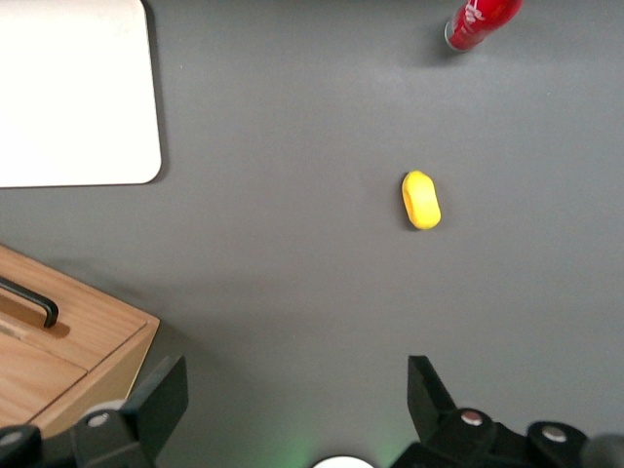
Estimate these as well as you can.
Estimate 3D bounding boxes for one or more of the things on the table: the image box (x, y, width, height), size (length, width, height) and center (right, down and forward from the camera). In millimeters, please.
yellow computer mouse: [402, 171, 39, 59], [80, 41, 50], [152, -49, 537] mm

